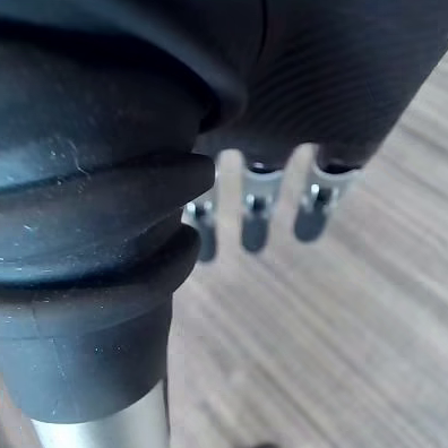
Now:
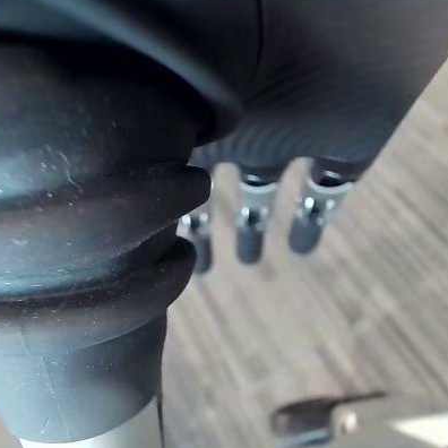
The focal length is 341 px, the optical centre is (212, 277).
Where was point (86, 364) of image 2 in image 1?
on the gripper
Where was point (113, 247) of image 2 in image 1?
on the gripper
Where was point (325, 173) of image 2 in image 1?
on the gripper
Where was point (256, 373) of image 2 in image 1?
hidden
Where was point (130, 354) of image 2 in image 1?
on the gripper
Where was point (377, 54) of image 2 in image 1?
on the gripper
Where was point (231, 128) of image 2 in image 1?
on the gripper
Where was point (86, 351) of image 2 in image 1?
on the gripper
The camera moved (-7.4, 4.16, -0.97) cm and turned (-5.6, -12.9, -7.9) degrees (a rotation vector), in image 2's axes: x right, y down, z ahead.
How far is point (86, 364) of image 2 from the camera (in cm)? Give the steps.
Same point in image 1: it moves with the camera, so can't triangulate
Depth ≈ 6.4 cm
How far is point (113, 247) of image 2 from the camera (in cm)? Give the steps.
Same point in image 1: it moves with the camera, so can't triangulate
Depth ≈ 5.6 cm
